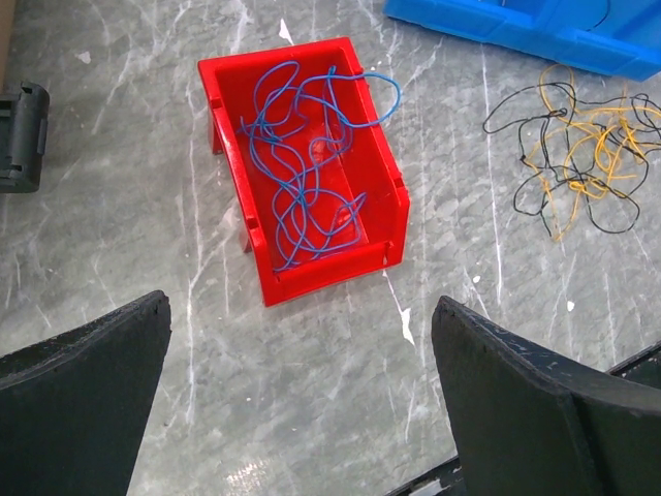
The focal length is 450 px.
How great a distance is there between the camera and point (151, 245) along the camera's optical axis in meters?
0.356

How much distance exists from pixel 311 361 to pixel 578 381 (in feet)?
1.012

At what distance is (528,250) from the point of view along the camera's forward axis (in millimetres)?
447

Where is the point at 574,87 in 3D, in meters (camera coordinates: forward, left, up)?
(0.502, -0.273, 0.180)

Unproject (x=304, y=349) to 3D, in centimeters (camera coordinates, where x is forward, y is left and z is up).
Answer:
(37.3, 2.2, -8.5)

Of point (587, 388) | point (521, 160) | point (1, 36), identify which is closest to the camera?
point (587, 388)

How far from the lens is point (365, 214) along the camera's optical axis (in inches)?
15.32

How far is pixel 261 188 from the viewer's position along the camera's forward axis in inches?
15.09

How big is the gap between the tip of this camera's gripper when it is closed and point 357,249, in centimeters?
20.8

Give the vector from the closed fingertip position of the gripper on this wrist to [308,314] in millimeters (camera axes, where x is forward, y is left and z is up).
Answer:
(230, 9, -38)

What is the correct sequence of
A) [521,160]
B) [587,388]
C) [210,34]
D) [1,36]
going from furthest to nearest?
[521,160]
[210,34]
[1,36]
[587,388]

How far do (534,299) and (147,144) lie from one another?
1.263 feet

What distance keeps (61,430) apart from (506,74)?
513 mm

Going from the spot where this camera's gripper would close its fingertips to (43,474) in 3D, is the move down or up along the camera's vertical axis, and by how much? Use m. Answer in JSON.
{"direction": "down", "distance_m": 0.023}

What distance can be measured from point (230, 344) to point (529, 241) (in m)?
0.306

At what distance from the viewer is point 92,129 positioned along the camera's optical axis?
360 millimetres

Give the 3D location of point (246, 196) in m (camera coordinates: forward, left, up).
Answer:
(0.303, 0.057, 0.035)

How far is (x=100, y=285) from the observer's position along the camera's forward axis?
34.1 cm

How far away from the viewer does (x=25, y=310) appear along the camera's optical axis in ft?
1.065

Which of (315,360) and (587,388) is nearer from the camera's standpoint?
(587,388)

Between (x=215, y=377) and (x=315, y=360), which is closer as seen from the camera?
(x=215, y=377)

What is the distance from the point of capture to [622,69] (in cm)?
48.3

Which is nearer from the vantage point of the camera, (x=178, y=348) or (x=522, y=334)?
(x=178, y=348)

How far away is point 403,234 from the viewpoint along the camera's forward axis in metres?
0.354

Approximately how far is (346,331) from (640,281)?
0.330m

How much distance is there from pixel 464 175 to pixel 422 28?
0.529ft

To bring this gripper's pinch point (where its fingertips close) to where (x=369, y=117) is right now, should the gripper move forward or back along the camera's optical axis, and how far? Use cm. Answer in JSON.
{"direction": "forward", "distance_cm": 19.0}
